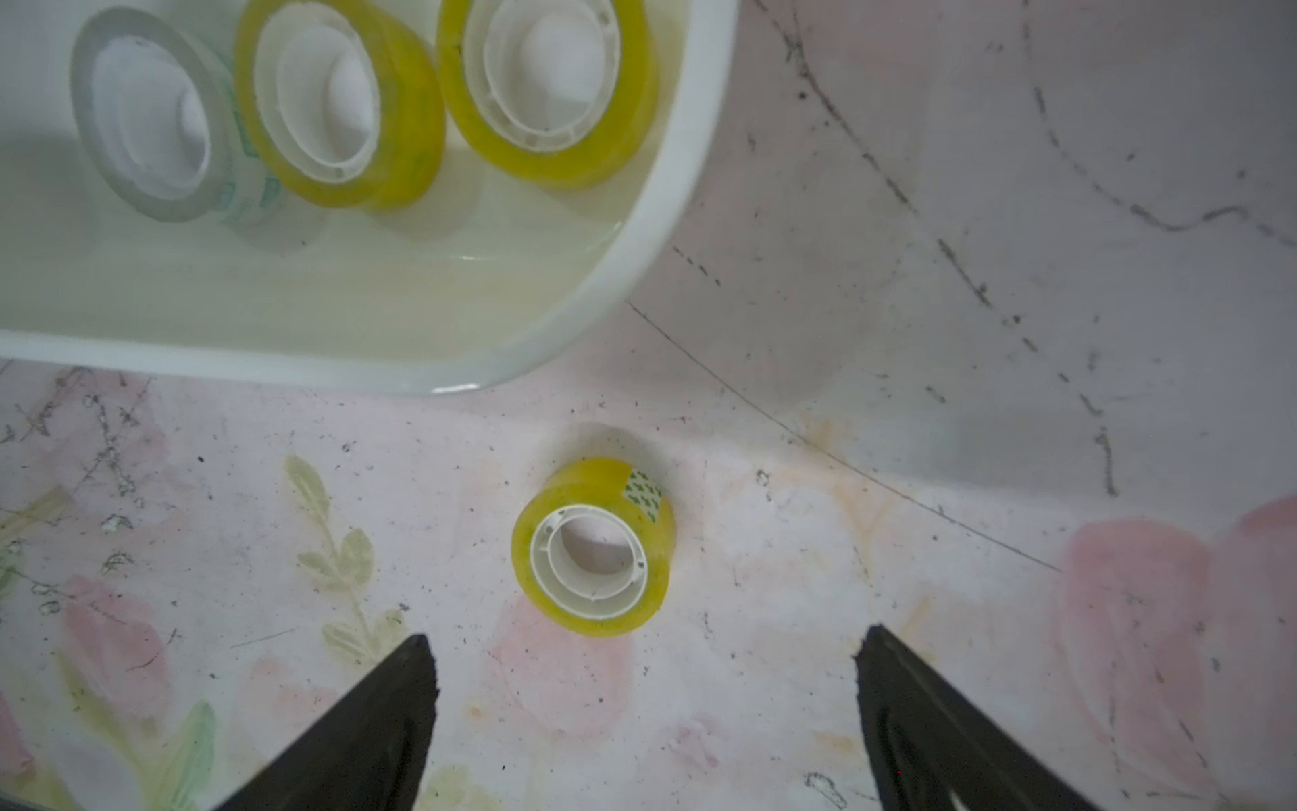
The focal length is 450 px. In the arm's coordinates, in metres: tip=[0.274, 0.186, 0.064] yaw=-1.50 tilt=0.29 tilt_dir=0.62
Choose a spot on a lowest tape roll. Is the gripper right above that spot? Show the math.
Lowest tape roll: at (601, 499)
Going straight down, the gripper lands at: (664, 556)
Error right in the image: about -0.017 m
Error up in the image: about 0.016 m
Image right, in the arm's axes = (cos(yaw), sin(yaw)) = (cos(-1.50), sin(-1.50)) = (0.071, -0.997)
Image up, in the arm's axes = (-sin(yaw), cos(yaw)) = (0.997, 0.071)
Move = error right * image right + error up * image up = -0.017 * (0.071, -0.997) + 0.016 * (0.997, 0.071) = (0.015, 0.018) m
New position = tip + move = (0.274, 0.186) + (0.015, 0.018) = (0.289, 0.204) m
Length of the move = sqrt(0.015^2 + 0.018^2) = 0.023 m
Lined up (within 0.02 m)? 0.023 >= 0.02, so no
